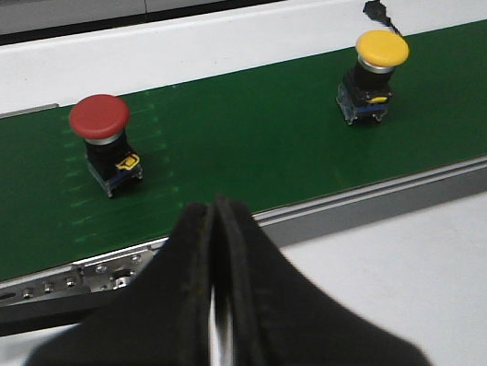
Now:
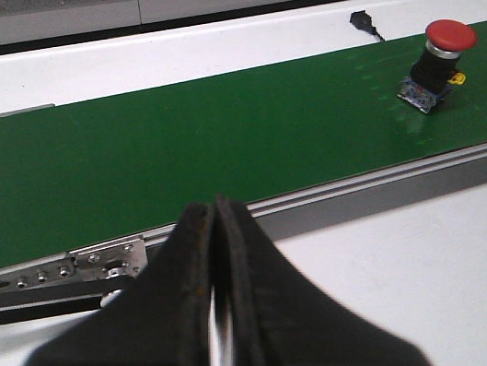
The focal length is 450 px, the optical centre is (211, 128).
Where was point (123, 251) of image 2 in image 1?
[131, 261]
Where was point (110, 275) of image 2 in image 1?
[117, 285]
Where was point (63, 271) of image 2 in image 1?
[69, 282]
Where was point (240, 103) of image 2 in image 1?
[250, 104]
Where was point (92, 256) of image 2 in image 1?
[99, 267]
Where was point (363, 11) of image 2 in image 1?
[377, 0]
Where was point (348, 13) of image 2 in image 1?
[362, 2]
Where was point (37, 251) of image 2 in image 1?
[42, 262]
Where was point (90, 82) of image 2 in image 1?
[94, 75]
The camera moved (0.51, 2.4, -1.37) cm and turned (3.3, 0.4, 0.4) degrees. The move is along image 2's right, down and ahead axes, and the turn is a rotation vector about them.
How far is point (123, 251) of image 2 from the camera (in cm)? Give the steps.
In image 1: (131, 261)
Lens distortion: small
With the camera's turn undone = (131, 261) rotated by (-3.3, -0.4, -0.4) degrees = (127, 290)
Disparity in y = 290 − 251 = 39 px
Pixels from centre = 290 − 128 = 162 px
Depth = (focal length × move down − pixels from centre × move ahead) ÷ disparity = (450 × 2.4 − 162 × (-1.37)) ÷ 39 = (1080 − (-221.94)) ÷ 39 = 1301.94 ÷ 39 = 33.4 cm
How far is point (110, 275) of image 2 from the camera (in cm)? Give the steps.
In image 1: (117, 285)
Lens distortion: small
With the camera's turn undone = (117, 285) rotated by (-3.3, -0.4, -0.4) degrees = (113, 316)
Disparity in y = 316 − 275 = 41 px
Pixels from centre = 316 − 128 = 188 px
Depth = (focal length × move down − pixels from centre × move ahead) ÷ disparity = (450 × 2.4 − 188 × (-1.37)) ÷ 41 = (1080 − (-257.56)) ÷ 41 = 1337.56 ÷ 41 = 32.6 cm
